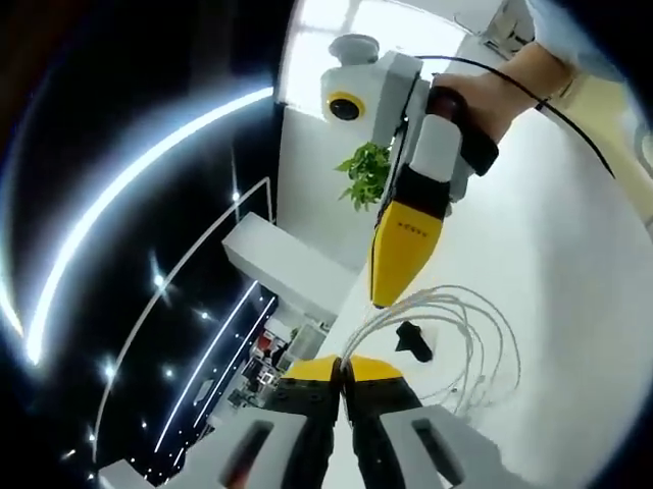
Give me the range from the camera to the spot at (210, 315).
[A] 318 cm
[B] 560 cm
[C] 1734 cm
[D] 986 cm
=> A
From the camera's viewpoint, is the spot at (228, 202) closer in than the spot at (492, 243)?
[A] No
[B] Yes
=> A
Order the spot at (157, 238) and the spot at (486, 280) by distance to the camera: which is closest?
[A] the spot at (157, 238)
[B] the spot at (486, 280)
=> B
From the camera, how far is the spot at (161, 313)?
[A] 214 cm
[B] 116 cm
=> A
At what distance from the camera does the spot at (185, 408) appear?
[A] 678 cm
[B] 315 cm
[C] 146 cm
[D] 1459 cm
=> B
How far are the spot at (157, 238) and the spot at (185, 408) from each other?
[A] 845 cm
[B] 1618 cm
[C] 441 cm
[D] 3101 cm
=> C
